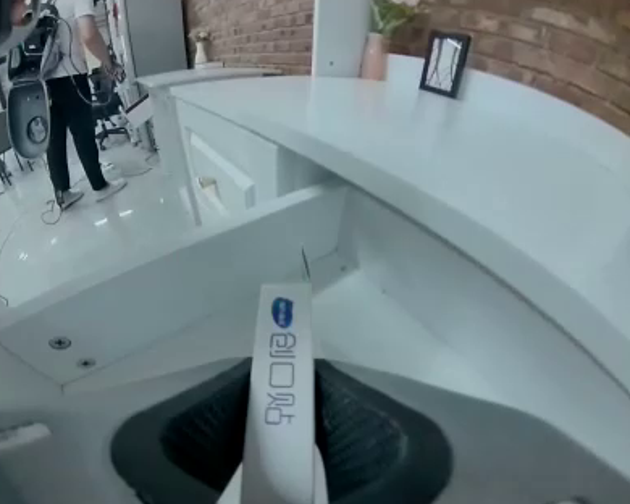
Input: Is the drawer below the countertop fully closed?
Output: No, the drawer is open.
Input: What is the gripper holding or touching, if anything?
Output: A slim white box with a blue logo
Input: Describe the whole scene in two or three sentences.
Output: A gripper with dark pads is positioned over an open white drawer in a curved white counter. A small framed picture and a pink vase stand on the counter in front of a brick wall. In the background, a person in dark trousers stands on a shiny white floor near some equipment.
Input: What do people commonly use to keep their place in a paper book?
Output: A bookmark
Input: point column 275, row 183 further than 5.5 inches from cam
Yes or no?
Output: yes
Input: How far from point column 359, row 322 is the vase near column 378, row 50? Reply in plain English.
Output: Approximately 30.1 inches.
